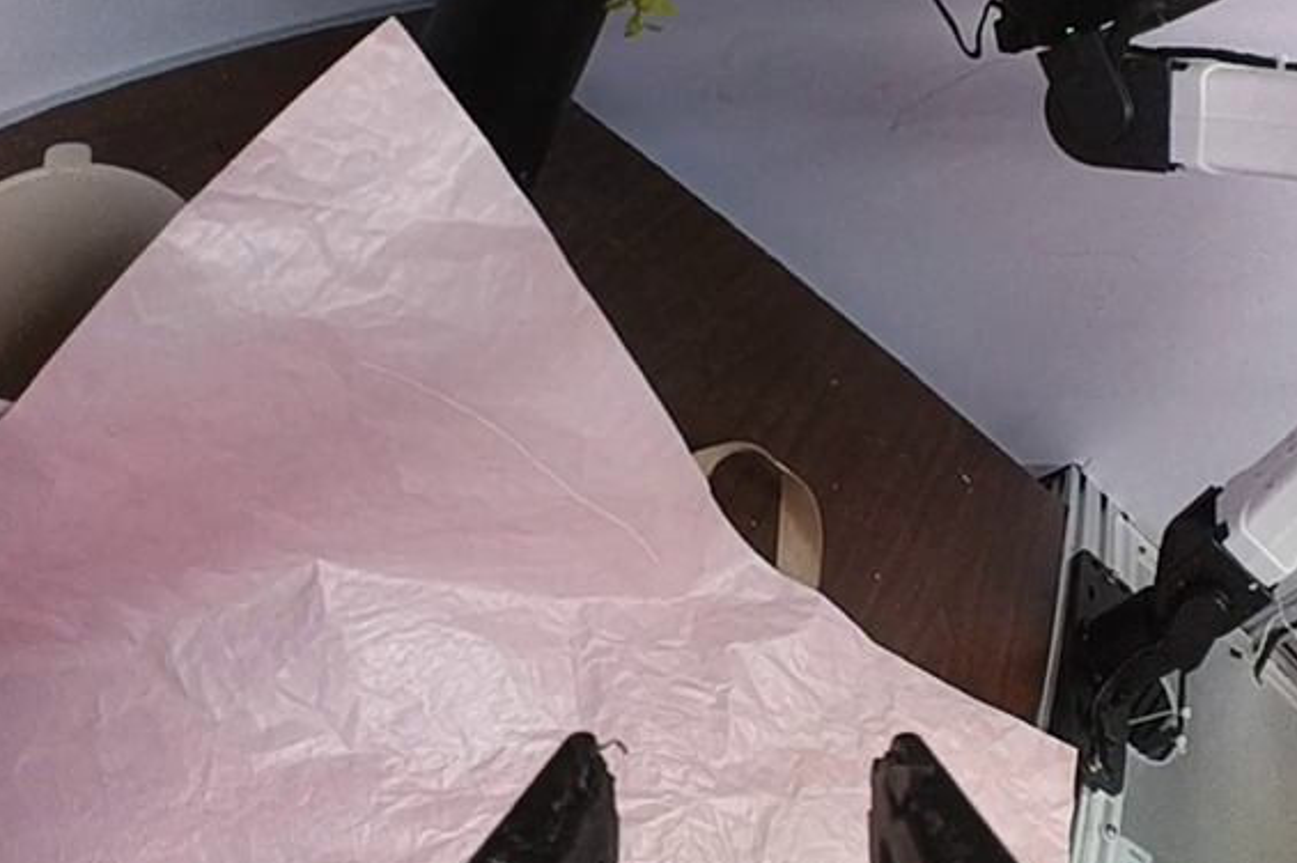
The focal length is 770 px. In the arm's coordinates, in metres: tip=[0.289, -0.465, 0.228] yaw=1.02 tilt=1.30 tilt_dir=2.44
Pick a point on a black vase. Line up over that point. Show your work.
Black vase: at (510, 37)
Where the gripper would land: below the picture
Offset right in the picture ≈ -0.095 m
Offset up in the picture ≈ 0.313 m
Picture right, in the arm's axes = (cos(yaw), sin(yaw)) = (cos(1.02), sin(1.02)) = (0.523, 0.852)
Picture up, in the arm's axes = (-sin(yaw), cos(yaw)) = (-0.852, 0.523)
Move = offset right × picture right + offset up × picture up = -0.095 × (0.523, 0.852) + 0.313 × (-0.852, 0.523) = (-0.316, 0.083) m
New position = tip + move = (0.289, -0.465) + (-0.316, 0.083) = (-0.027, -0.382) m
Length of the move = √((-0.316)² + 0.083²) = 0.327 m
Lined up already (within 0.02 m)? 0.327 ≥ 0.02, so no
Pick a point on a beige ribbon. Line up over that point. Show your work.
Beige ribbon: at (800, 519)
Where the gripper would land: below the picture
Offset right in the picture ≈ 0.147 m
Offset up in the picture ≈ 0.229 m
Picture right, in the arm's axes = (cos(yaw), sin(yaw)) = (cos(1.02), sin(1.02)) = (0.523, 0.852)
Picture up, in the arm's axes = (-sin(yaw), cos(yaw)) = (-0.852, 0.523)
Move = offset right × picture right + offset up × picture up = 0.147 × (0.523, 0.852) + 0.229 × (-0.852, 0.523) = (-0.118, 0.245) m
New position = tip + move = (0.289, -0.465) + (-0.118, 0.245) = (0.171, -0.220) m
Length of the move = √((-0.118)² + 0.245²) = 0.272 m
Lined up already (within 0.02 m)? 0.272 ≥ 0.02, so no
